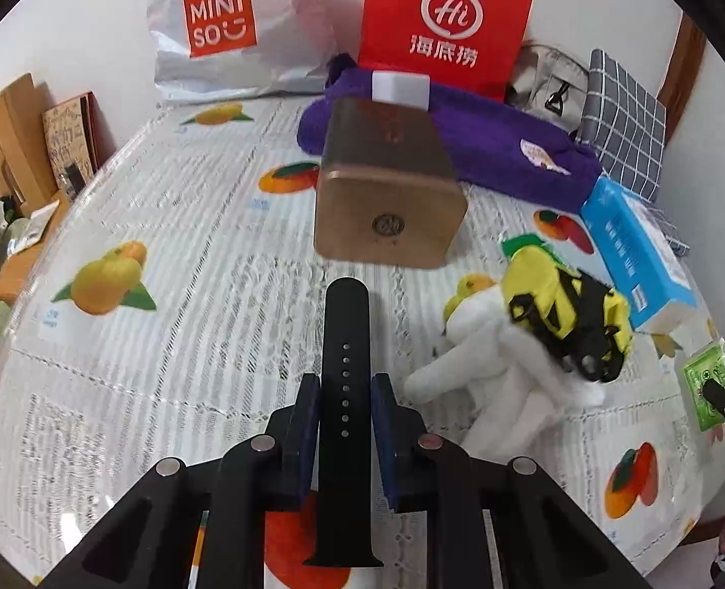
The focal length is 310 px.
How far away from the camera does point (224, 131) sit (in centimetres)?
27.0

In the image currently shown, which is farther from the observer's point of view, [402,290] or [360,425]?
[402,290]

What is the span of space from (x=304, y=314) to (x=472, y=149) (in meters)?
0.206

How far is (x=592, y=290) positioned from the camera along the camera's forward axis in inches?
6.55

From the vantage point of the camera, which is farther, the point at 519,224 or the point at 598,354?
the point at 519,224

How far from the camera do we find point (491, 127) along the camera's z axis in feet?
1.211

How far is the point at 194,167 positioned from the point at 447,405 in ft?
0.881

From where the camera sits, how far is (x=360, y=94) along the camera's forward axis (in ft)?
0.994

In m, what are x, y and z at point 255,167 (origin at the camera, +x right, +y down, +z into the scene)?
(-0.090, -0.109, 0.239)

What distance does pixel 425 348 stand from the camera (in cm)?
16.5

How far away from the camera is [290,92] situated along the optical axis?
0.336 m

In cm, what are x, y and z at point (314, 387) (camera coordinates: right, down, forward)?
(-1.7, 3.3, 10.6)

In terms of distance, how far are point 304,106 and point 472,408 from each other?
1.176ft

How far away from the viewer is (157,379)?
129mm

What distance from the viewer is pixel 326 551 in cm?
7.2

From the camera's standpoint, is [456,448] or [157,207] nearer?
[456,448]

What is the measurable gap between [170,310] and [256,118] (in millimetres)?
247

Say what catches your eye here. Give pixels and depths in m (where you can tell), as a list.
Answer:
- white Miniso bag (227, 27)
- red paper bag (443, 18)
- tan box (387, 194): 0.152 m
- yellow pouch (562, 306): 0.142 m
- table (171, 332): 0.145 m
- purple towel (475, 139)
